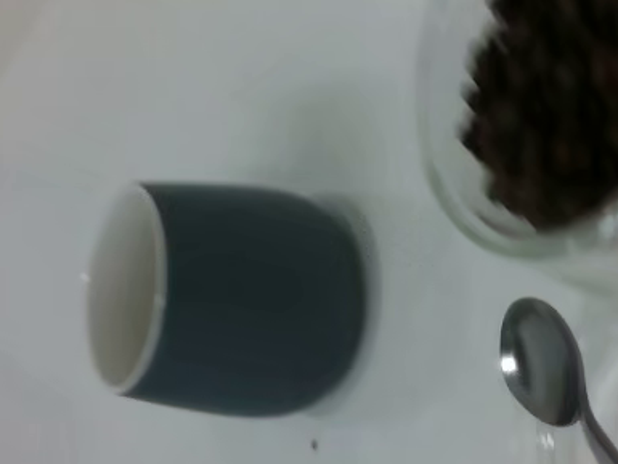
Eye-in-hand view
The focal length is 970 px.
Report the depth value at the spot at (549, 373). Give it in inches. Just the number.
7.7
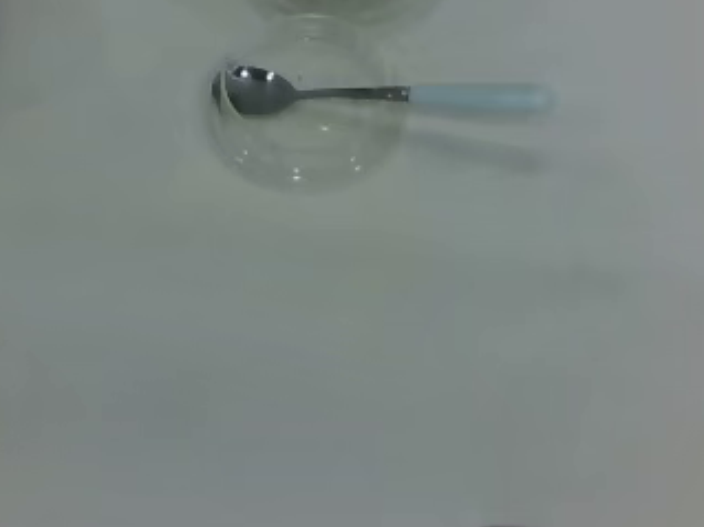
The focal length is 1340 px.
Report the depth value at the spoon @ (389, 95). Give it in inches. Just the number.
23.6
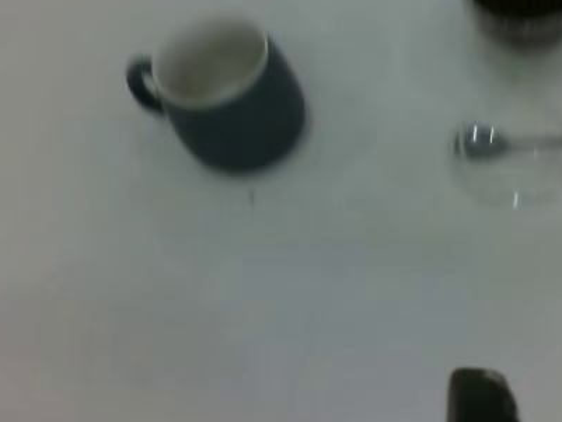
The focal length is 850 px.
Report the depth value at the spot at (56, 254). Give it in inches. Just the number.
24.5
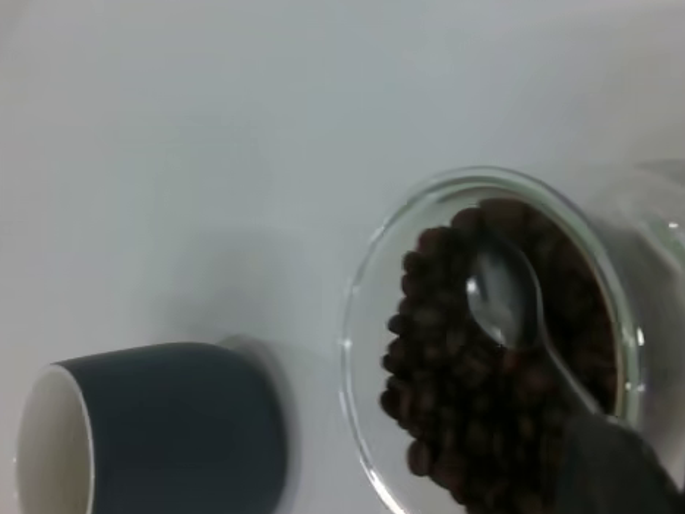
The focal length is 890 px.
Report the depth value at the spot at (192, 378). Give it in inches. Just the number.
14.1
